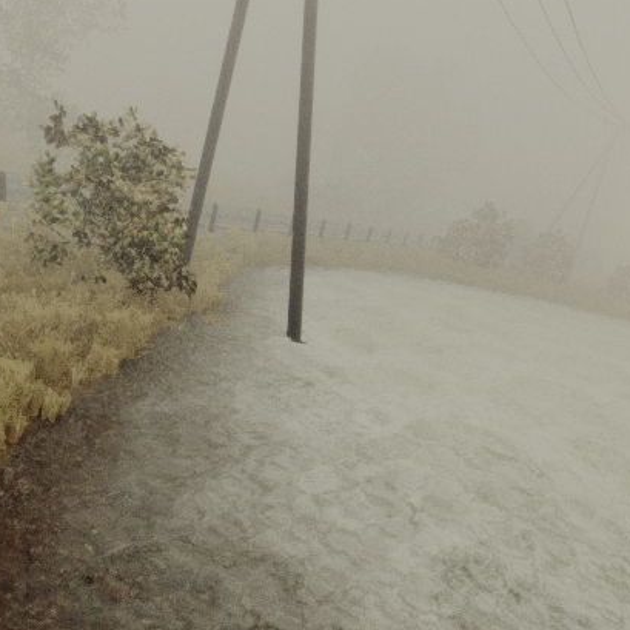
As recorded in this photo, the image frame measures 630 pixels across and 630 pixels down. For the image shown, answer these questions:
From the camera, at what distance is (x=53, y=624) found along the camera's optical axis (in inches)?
111

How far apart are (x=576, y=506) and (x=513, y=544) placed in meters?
1.91

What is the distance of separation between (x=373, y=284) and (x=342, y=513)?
1426cm

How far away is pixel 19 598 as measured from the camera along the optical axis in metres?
2.89

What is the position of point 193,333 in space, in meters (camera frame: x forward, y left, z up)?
(8.47, 2.17, -0.34)

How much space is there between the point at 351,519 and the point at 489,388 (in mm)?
6668

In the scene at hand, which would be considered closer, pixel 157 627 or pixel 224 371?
pixel 157 627

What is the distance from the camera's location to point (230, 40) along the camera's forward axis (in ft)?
34.1

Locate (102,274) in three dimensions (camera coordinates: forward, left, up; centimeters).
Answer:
(741, 333, 61)

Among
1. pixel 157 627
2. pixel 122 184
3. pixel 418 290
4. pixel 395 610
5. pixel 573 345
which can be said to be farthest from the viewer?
pixel 418 290

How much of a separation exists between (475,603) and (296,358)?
519 cm

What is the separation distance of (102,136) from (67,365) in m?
4.04

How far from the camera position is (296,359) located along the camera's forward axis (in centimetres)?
886

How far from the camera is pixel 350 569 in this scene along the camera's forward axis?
13.9 ft

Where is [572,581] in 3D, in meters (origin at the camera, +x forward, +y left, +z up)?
(5.21, -2.62, -2.77)

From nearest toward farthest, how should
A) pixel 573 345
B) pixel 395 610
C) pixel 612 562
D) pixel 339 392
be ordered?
pixel 395 610 → pixel 612 562 → pixel 339 392 → pixel 573 345

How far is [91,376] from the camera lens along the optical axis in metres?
5.92

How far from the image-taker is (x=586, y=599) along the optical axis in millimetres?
4987

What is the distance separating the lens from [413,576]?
4.44 m

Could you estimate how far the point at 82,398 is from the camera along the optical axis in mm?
5395

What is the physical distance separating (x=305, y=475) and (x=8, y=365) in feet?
11.1

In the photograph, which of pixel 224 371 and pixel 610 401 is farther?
pixel 610 401
